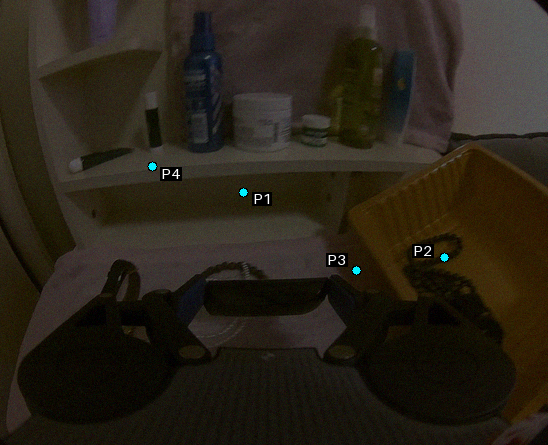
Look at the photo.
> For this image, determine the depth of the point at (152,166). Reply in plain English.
The range from the camera to the point at (152,166) is 23.4cm.
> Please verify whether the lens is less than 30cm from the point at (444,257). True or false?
True.
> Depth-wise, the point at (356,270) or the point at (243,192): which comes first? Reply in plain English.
Between the point at (356,270) and the point at (243,192), the one that comes first in depth is the point at (356,270).
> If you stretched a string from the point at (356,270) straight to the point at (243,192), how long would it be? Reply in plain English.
The segment joining the point at (356,270) and the point at (243,192) has a length of 18.9cm.
